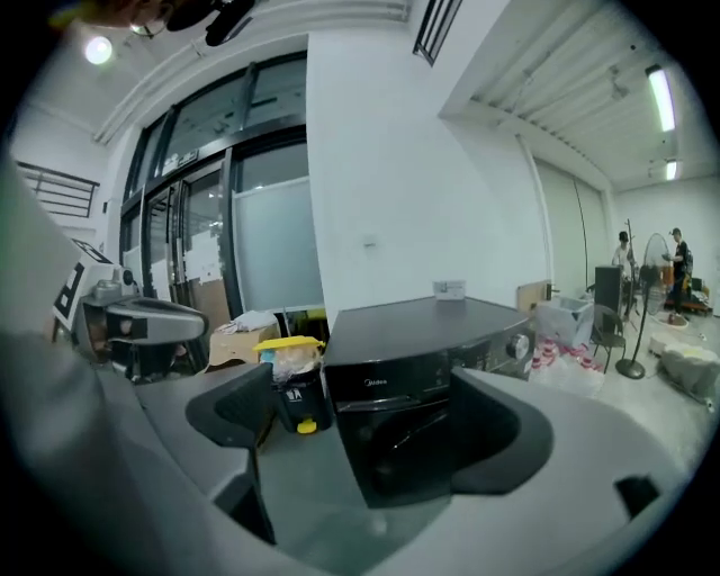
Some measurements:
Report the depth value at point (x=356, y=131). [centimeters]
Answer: 111 cm
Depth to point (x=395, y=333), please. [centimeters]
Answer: 46 cm
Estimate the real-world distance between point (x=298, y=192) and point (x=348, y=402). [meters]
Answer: 1.72 m
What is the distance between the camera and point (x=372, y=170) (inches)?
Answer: 45 in
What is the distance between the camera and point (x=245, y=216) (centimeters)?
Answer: 147 cm
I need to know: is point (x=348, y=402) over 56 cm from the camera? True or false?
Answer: false
